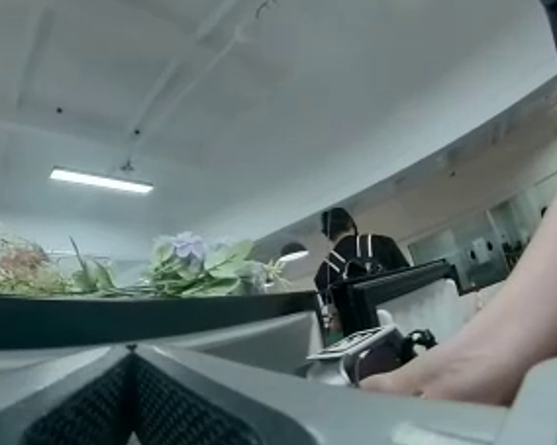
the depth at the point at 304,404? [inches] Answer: 3.0in.
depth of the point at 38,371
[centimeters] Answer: 6.4cm.
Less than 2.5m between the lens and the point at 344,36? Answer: No.
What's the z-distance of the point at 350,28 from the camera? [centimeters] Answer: 317.4cm.
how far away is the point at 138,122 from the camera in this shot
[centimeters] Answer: 349.6cm.
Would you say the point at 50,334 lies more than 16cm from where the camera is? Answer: No.
